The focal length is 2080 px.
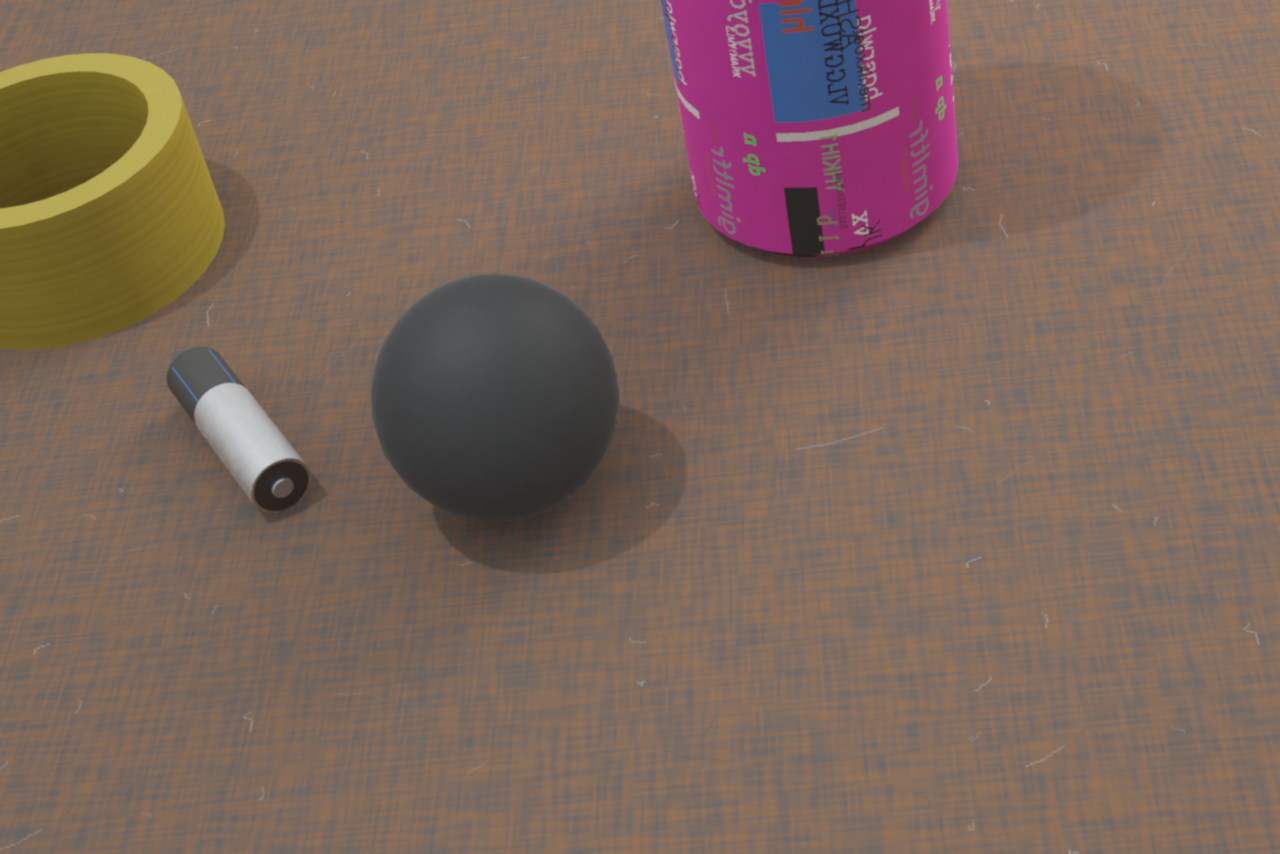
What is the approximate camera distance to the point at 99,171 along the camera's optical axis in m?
0.723

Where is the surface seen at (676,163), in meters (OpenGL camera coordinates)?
(0.012, 0.087, -0.685)

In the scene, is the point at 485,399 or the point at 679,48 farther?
the point at 679,48

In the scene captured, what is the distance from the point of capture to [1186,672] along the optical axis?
0.497m

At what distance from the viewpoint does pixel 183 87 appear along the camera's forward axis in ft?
2.527

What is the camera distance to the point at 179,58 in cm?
78.6

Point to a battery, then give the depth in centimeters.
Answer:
(238, 430), 59.1 centimeters

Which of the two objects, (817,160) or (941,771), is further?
(817,160)

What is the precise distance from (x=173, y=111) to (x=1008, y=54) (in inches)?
10.91

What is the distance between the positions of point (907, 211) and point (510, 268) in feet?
0.414

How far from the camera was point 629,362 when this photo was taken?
0.614 metres

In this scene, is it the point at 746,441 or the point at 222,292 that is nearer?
the point at 746,441

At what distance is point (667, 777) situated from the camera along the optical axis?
0.498m

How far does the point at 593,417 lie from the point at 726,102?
11.6 centimetres

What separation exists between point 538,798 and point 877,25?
23.5 cm

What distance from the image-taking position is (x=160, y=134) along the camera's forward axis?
0.657m

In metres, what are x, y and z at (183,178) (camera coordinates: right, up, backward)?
(-0.146, 0.079, -0.665)

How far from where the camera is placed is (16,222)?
0.633 meters
